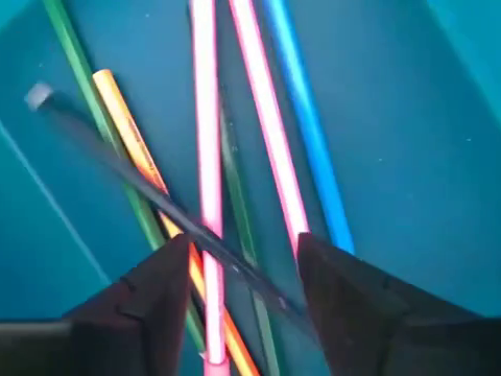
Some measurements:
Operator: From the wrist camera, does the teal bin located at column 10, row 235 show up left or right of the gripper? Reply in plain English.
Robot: Relative to the gripper, the teal bin is on the left.
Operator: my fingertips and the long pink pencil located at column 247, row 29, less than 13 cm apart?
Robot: Yes.
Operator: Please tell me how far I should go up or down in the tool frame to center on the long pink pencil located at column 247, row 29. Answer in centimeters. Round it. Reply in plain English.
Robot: In the gripper's own frame, the vertical correction needed to align with the long pink pencil located at column 247, row 29 is 7 cm up.
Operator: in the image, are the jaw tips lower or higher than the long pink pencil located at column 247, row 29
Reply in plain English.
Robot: In the image, the jaw tips appear lower than the long pink pencil located at column 247, row 29.
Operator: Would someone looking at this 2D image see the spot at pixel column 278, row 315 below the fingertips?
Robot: Yes.
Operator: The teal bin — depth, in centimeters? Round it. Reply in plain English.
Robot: The teal bin lies at roughly 14 cm from the camera.
